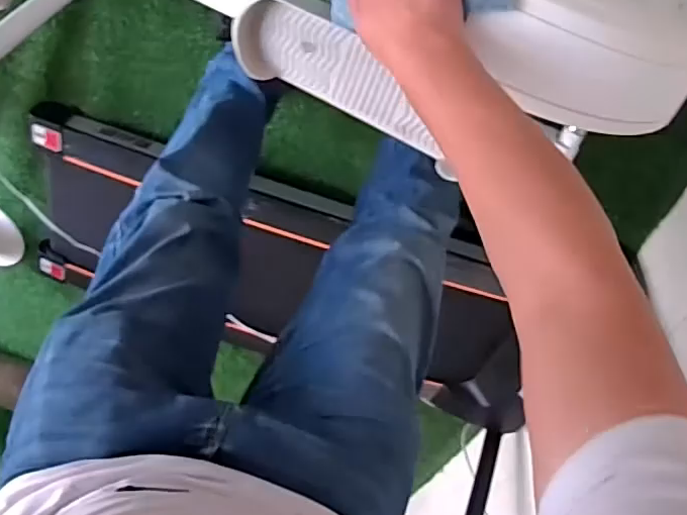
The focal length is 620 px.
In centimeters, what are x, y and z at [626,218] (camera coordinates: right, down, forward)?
(64.9, -7.1, 132.4)

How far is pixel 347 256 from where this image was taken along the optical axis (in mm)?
721

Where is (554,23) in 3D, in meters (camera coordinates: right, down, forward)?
(0.183, -0.193, 0.481)

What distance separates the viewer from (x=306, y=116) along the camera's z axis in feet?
3.884

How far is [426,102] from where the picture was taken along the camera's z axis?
46.1 centimetres

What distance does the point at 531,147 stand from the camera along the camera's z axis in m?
0.400

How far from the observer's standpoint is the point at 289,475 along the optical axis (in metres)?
0.558

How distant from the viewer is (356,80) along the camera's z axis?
0.746 meters

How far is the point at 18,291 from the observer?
1680 mm

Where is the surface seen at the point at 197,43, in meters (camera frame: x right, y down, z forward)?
(-0.266, -0.385, 1.060)

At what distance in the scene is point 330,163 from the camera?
4.036 ft

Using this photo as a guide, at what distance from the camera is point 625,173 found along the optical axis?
1258 mm
